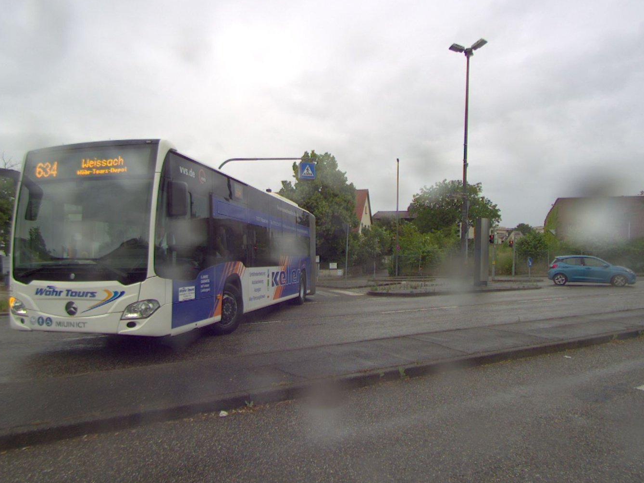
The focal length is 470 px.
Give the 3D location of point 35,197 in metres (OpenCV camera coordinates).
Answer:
(-4.29, -0.63, 6.67)

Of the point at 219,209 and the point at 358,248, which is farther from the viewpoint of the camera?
the point at 358,248

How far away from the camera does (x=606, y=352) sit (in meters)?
7.39

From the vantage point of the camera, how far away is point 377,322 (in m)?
9.77

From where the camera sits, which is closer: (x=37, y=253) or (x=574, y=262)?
(x=37, y=253)

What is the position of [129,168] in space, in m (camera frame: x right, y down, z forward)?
(-2.72, -0.99, 6.43)

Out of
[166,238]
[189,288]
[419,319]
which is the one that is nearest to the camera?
[166,238]

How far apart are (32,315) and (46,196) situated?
1698 millimetres

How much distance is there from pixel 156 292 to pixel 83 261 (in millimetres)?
1162

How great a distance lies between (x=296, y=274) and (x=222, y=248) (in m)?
5.97

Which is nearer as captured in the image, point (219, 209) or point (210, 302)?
point (210, 302)

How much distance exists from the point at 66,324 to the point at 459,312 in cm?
871

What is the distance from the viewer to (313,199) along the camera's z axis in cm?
4213

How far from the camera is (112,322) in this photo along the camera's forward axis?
6.19 meters

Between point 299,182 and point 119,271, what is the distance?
38262mm

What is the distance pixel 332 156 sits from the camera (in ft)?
144

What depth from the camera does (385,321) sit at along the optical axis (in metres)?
9.94

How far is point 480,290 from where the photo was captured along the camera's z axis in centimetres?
1870

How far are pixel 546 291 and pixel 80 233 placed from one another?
16676 millimetres

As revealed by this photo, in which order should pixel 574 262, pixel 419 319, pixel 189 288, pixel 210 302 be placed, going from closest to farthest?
1. pixel 189 288
2. pixel 210 302
3. pixel 419 319
4. pixel 574 262

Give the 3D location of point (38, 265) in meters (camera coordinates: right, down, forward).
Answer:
(-4.07, 0.33, 6.40)

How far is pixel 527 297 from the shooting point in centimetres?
1598

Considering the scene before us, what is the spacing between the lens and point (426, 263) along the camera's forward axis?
43.6 m
